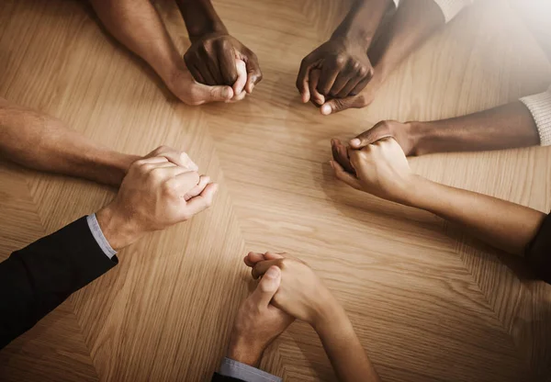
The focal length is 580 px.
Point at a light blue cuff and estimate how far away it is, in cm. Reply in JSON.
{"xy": [100, 236], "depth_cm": 78.8}
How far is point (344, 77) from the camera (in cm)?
84.4
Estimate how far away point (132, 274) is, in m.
0.85
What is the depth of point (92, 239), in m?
0.78
